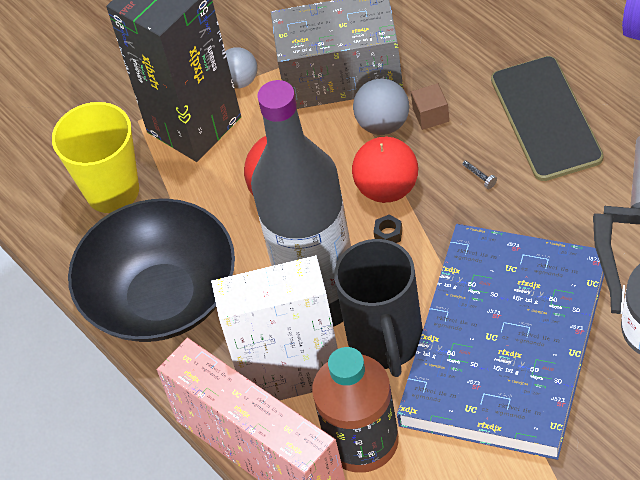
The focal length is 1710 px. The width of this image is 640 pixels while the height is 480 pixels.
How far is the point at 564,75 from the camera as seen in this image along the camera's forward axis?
5.737ft

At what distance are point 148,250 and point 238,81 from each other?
0.21 metres

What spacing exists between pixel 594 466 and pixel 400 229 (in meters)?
0.31

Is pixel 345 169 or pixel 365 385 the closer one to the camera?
pixel 365 385

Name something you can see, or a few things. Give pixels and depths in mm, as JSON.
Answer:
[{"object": "ball", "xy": [381, 106], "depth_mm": 1697}]

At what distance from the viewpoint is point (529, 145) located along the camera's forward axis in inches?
66.96

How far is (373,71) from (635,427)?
463 millimetres

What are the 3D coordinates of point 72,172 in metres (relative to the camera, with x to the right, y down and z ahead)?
(-0.241, -0.066, 1.667)

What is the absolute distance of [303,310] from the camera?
1466 millimetres

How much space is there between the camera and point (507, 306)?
1578 millimetres

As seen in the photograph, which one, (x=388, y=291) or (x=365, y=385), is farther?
(x=388, y=291)

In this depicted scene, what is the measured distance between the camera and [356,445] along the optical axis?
4.862 feet

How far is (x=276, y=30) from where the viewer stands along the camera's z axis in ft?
5.69

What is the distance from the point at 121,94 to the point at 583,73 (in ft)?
1.59

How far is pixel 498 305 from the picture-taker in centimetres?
157.9

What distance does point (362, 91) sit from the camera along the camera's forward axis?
67.32 inches

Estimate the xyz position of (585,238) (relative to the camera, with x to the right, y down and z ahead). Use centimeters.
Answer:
(25.4, -0.1, 163.9)

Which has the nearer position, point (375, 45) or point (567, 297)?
point (567, 297)
